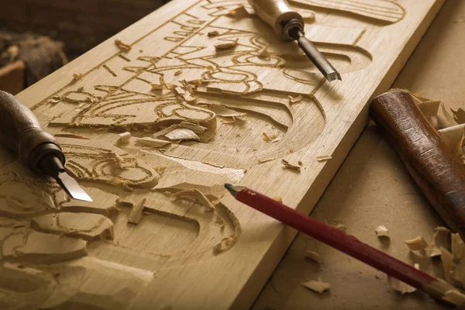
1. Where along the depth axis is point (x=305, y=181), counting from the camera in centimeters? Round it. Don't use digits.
Fifty-four centimetres
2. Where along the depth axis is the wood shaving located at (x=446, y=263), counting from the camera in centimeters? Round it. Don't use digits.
Fifty centimetres
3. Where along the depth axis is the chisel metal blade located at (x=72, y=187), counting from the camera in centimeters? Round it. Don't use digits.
Fifty-two centimetres
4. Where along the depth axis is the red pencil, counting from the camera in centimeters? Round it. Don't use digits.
Forty-eight centimetres
